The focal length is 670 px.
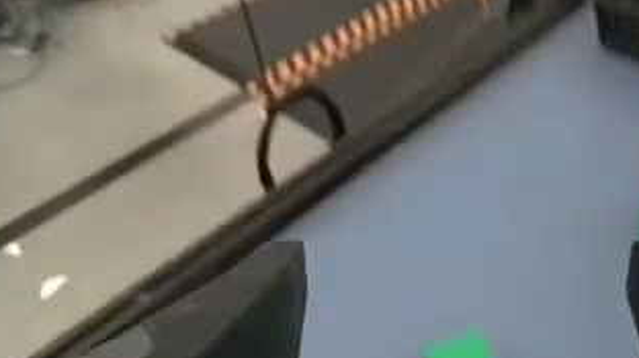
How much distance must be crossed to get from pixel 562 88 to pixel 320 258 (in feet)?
0.826

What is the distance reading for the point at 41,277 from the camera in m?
1.610

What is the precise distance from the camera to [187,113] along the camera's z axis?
2.003 metres

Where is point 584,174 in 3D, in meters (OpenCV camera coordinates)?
(0.185, -0.003, 0.444)

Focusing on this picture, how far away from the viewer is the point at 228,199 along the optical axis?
171.4cm

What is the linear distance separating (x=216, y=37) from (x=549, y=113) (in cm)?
192.6

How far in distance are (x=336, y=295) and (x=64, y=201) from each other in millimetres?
1534

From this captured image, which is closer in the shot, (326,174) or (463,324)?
(463,324)

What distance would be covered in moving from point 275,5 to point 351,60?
0.502 metres

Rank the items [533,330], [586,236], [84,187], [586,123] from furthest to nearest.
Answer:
[84,187] → [586,123] → [586,236] → [533,330]

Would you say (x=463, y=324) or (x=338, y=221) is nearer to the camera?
(x=463, y=324)

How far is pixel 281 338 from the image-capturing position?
0.310 feet

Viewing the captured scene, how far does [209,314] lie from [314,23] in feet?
7.458

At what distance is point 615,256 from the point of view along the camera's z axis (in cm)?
39.1

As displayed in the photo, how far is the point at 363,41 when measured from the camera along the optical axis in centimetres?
212.4

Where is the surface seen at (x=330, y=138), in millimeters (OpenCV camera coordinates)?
(35, -108, 1749)

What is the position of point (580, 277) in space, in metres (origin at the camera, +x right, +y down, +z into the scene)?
(0.157, 0.059, 0.383)

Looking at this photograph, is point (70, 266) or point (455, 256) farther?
point (70, 266)

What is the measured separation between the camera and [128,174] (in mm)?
1832

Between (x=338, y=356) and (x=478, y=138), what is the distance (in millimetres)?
205

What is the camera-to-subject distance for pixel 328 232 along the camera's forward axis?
433mm

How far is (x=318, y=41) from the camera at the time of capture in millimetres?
2175

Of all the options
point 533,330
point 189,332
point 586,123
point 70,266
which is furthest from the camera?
point 70,266
